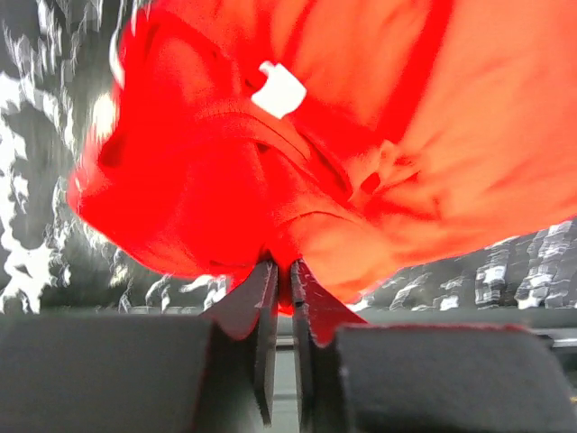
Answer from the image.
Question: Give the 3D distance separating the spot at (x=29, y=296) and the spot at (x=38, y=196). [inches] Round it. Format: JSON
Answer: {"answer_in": 3}

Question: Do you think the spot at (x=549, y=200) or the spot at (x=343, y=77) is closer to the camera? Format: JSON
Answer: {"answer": "spot at (x=343, y=77)"}

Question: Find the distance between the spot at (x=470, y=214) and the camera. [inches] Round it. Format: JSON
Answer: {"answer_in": 13}

